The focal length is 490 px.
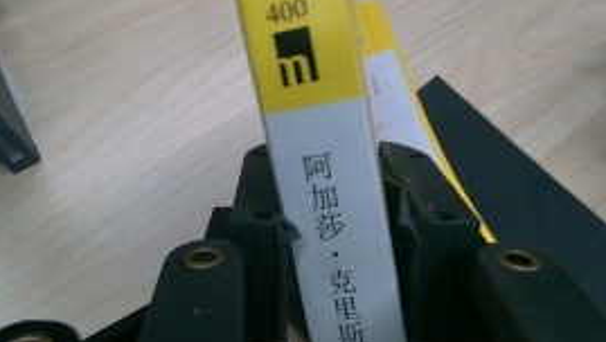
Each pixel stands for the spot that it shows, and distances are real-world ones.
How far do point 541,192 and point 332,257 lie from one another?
0.671ft

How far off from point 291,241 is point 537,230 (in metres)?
0.197

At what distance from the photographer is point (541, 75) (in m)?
0.342

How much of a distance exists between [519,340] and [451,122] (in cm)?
21.3

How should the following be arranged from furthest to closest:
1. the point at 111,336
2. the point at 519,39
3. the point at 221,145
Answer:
the point at 519,39, the point at 221,145, the point at 111,336

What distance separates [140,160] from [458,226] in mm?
220

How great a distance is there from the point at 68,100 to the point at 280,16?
244mm

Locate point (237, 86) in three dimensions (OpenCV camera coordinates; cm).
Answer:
(-4.0, -5.2, 29.7)

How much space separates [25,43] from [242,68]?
0.432ft

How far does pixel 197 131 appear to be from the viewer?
0.279 m

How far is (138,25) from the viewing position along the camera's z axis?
1.004 feet

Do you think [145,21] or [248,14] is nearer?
[248,14]

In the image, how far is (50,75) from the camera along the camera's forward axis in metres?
0.281

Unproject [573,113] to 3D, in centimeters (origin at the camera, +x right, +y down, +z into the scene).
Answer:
(18.1, -3.9, 32.9)

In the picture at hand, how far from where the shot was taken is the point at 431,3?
358 millimetres

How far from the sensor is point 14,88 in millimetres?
273

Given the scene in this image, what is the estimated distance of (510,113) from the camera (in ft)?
1.053

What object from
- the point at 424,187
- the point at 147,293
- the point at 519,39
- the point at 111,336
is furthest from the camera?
the point at 519,39

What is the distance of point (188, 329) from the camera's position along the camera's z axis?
2.27 inches

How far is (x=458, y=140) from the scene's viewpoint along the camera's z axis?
25.6 centimetres

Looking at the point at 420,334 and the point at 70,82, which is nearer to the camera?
the point at 420,334

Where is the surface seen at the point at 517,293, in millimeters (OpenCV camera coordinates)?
(28, 16, 65)
